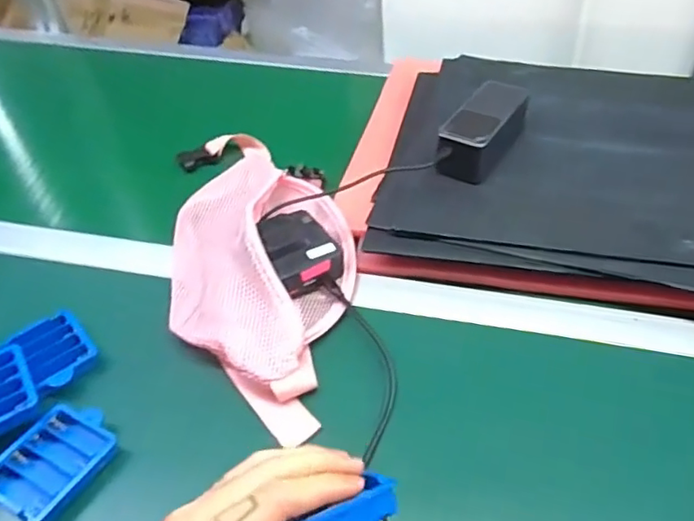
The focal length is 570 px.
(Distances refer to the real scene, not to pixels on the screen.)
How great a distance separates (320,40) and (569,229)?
1045 mm

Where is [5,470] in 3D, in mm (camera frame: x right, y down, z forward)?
(-234, 146, 437)

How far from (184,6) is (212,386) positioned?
118.9cm

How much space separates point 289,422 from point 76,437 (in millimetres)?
161

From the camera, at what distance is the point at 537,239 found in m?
0.52

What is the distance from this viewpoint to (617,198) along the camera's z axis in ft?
1.78

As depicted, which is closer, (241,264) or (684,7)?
(241,264)

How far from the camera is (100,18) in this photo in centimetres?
147.0

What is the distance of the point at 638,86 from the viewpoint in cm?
64.6

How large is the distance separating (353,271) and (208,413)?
0.587 feet

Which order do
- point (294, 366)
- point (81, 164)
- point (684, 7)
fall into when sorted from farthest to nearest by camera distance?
1. point (81, 164)
2. point (684, 7)
3. point (294, 366)

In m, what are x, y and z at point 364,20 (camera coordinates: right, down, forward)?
(0.049, -0.560, 1.313)

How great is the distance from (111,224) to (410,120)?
1.16 m

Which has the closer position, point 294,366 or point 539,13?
point 294,366

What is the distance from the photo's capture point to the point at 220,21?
1.53 meters

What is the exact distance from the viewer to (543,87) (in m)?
0.70

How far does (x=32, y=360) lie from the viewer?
0.49 meters

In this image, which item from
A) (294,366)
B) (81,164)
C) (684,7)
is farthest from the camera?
(81,164)

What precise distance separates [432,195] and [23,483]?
0.40m

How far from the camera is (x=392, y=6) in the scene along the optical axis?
108.3 centimetres

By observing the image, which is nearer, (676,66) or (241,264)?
(241,264)

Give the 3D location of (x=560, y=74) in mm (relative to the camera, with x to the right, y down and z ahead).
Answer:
(278, -239, 694)

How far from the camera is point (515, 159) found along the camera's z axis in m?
0.59
